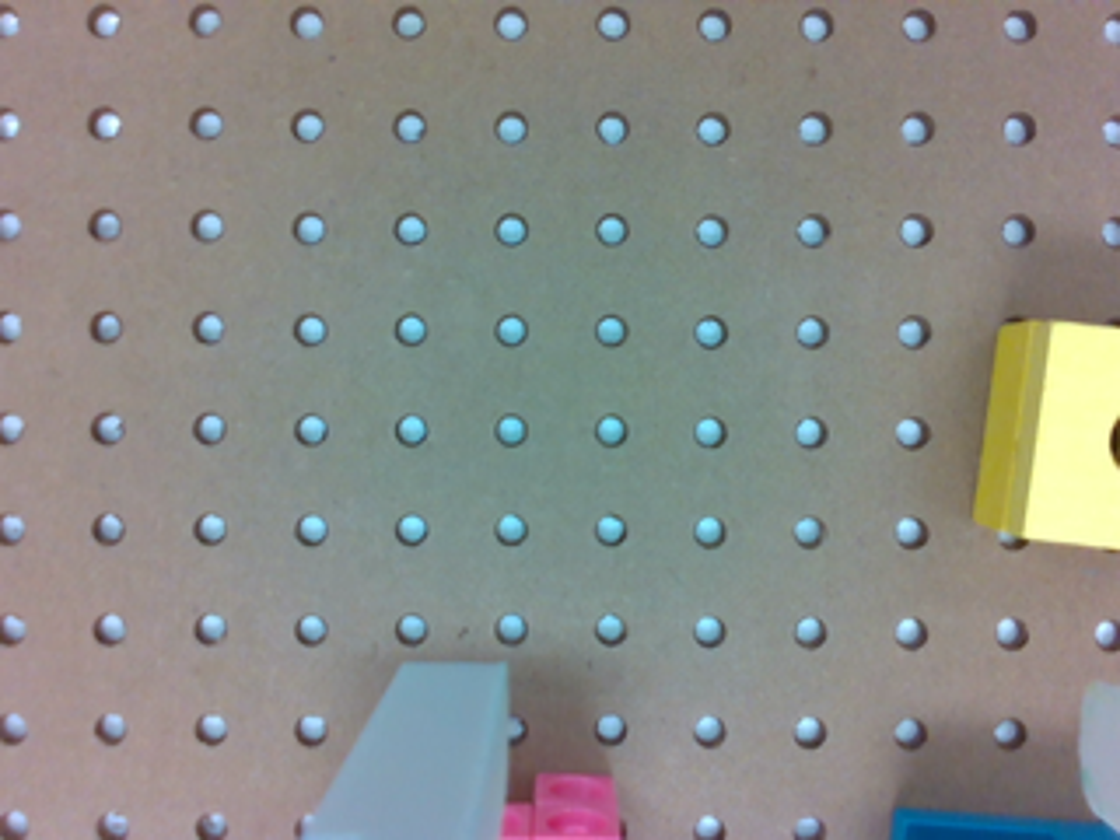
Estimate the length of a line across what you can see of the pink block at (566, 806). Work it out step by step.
Physical size ≈ 1.9 cm
Endpoints: (537, 806), (617, 806)
Size in pixels = 617 - 537 = 80 px
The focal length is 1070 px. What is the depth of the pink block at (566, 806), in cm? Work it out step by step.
Depth = focal length × physical size / size in pixels = 1070 × 1.9 / 80 = 25.4 cm
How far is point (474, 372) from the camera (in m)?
0.270
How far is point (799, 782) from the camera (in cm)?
27.4
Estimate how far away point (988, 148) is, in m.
0.270
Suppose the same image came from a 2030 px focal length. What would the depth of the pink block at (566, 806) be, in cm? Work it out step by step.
Depth = focal length × physical size / size in pixels = 2030 × 1.9 / 80 = 48.2 cm
